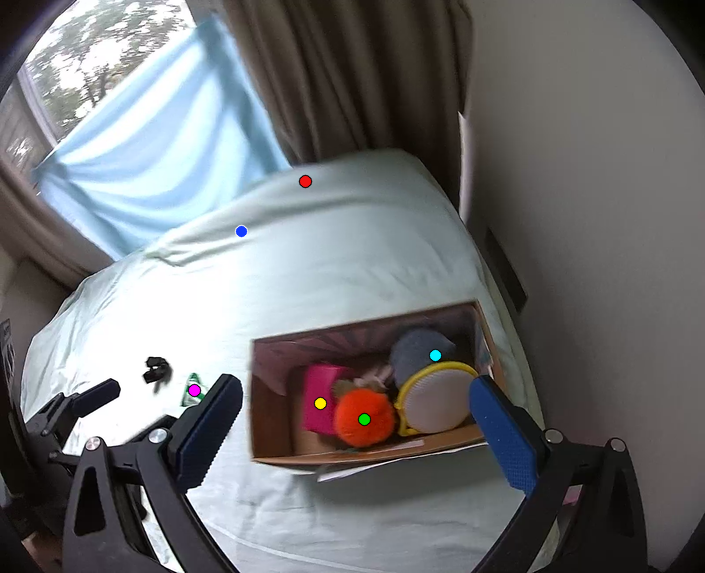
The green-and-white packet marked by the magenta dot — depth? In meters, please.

From where the picture was taken, the green-and-white packet marked by the magenta dot is about 0.405 m away.

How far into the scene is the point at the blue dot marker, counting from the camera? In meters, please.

The point at the blue dot marker is at a depth of 0.609 m.

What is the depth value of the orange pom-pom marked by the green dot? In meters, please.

From the viewpoint of this photo, the orange pom-pom marked by the green dot is 0.275 m away.

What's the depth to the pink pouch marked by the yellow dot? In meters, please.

The pink pouch marked by the yellow dot lies at roughly 0.323 m from the camera.

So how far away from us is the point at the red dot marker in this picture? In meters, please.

Judging by eye, the point at the red dot marker is 0.601 m from the camera.

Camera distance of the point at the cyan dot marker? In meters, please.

The camera sees the point at the cyan dot marker at a depth of 0.294 m.

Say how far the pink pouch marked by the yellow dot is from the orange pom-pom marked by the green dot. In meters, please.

distance from the pink pouch marked by the yellow dot to the orange pom-pom marked by the green dot is roughly 0.072 m

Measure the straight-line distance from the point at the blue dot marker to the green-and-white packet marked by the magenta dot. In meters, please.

The distance from the point at the blue dot marker to the green-and-white packet marked by the magenta dot is 0.386 m.

